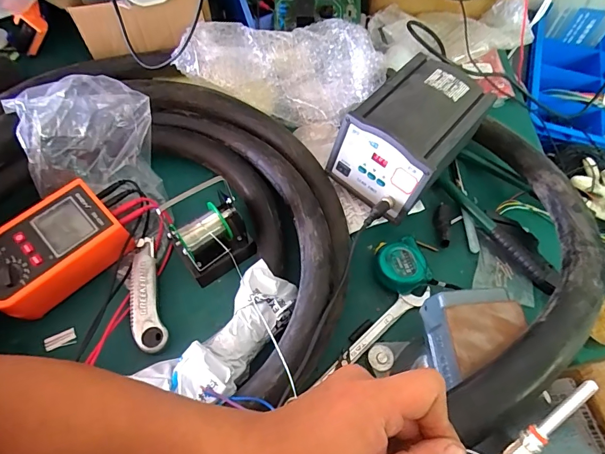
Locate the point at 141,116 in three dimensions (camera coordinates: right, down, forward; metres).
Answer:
(-0.216, -0.149, 0.528)

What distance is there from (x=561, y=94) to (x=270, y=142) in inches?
26.88

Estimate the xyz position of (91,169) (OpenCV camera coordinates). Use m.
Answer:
(-0.294, -0.081, 0.547)

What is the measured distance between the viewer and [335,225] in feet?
1.668

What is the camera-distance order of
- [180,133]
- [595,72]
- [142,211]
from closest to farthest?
[142,211], [180,133], [595,72]

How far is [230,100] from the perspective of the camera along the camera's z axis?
58.9 cm

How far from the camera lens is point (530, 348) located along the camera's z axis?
0.320 m

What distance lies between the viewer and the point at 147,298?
477 millimetres

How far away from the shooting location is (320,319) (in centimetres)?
40.8

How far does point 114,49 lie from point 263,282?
0.512 metres

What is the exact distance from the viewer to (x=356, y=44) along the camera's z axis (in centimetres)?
58.5

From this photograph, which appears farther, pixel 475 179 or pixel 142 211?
pixel 475 179

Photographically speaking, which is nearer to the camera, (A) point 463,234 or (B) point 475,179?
(A) point 463,234

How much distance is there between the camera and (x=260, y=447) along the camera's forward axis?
0.210m

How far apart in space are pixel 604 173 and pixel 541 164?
8.98 inches

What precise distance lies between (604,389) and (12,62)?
945 mm

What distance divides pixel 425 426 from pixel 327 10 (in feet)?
2.284

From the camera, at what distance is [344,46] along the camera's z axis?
0.590m

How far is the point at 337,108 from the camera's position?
0.595m

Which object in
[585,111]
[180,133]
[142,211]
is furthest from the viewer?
[585,111]

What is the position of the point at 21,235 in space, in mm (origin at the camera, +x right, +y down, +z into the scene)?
(-338, 10, 470)

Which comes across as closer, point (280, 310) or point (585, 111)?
point (280, 310)

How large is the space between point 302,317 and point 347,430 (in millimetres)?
224
